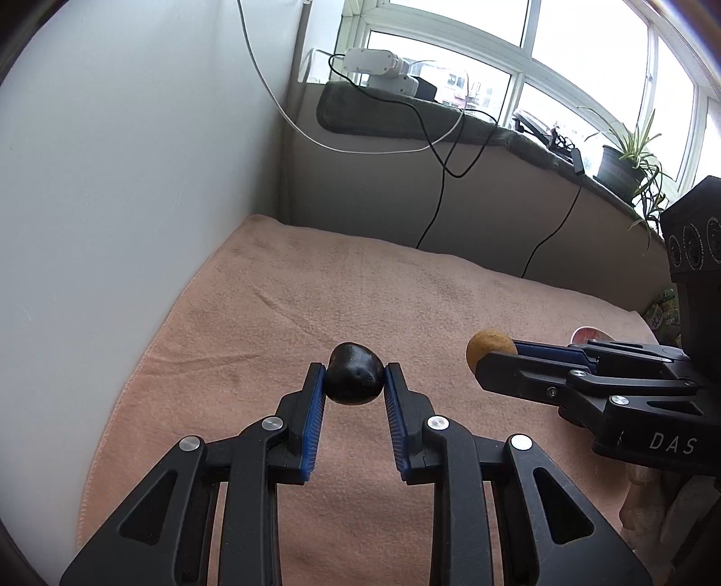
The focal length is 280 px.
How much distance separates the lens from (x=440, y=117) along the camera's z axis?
13.77 inches

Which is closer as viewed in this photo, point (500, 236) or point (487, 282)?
point (487, 282)

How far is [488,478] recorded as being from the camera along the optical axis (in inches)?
2.46

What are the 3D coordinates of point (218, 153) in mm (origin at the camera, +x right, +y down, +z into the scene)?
(-132, -141, 218)

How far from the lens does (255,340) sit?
0.684ft

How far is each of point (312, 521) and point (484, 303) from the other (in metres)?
0.274

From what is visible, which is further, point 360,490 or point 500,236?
point 500,236

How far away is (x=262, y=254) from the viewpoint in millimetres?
286

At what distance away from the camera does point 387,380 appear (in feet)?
0.364

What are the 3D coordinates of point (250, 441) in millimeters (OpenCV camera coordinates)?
(-31, 42, 70)

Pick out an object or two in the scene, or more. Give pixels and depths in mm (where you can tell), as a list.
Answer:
- white wall [113, 180]
- potted plant [627, 158]
- dark fruit [355, 374]: 108 mm
- pink towel [361, 293]: 271 mm

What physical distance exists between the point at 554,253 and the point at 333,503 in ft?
1.921

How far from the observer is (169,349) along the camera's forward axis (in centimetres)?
17.8

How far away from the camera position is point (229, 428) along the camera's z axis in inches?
5.93

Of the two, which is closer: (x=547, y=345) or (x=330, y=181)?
(x=547, y=345)

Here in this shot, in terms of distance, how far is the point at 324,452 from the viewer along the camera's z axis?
0.154 m

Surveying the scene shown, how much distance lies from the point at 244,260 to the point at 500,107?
128.6 centimetres

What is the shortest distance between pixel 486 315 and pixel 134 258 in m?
0.326
